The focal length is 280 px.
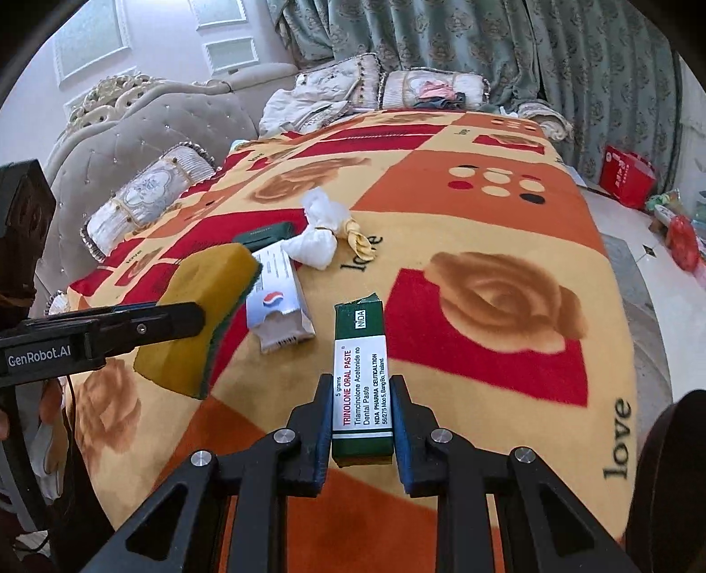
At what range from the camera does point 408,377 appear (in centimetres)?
16.6

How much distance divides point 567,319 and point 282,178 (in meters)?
0.502

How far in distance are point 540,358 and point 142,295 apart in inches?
18.56

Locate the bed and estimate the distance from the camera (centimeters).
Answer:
[510,220], 26.6 centimeters

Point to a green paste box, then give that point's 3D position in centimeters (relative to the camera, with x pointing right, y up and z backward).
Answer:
(361, 376), at (0.3, -3.6, -10.8)

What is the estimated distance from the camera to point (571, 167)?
1083 mm

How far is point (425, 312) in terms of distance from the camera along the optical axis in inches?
7.90

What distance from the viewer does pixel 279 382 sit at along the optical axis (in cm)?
18.1

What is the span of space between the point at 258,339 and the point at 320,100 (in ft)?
5.980

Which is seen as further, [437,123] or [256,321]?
[437,123]

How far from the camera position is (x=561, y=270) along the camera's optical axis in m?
0.201

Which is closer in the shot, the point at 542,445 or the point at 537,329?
the point at 542,445

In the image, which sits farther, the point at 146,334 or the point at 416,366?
the point at 416,366

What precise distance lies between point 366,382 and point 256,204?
408mm

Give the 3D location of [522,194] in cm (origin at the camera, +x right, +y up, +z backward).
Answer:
(22.4, 12.8, -30.4)

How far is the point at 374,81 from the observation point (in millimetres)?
1465

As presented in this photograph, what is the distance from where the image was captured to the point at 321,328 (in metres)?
0.210

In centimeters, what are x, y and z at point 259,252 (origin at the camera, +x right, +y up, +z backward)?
(-9.7, 3.7, -27.7)

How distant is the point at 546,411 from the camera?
0.408ft
